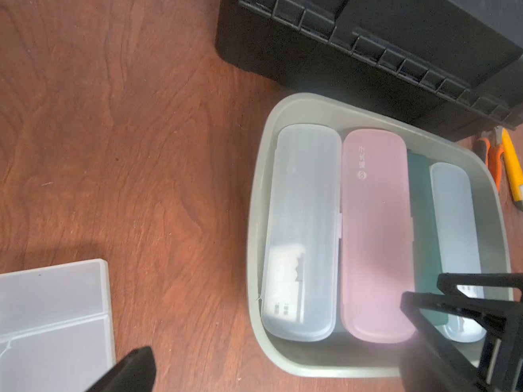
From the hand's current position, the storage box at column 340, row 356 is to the right.
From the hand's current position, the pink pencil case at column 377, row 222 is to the right.
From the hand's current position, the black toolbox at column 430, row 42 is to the right.
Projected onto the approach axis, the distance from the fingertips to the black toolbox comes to 24.1 cm.
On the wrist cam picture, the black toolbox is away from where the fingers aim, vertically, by 10.3 cm up.
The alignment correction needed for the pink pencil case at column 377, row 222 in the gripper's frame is 10.9 cm right and 6.4 cm down.
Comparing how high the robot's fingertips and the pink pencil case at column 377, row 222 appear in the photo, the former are lower.
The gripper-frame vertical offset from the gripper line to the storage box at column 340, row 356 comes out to 14.5 cm down.
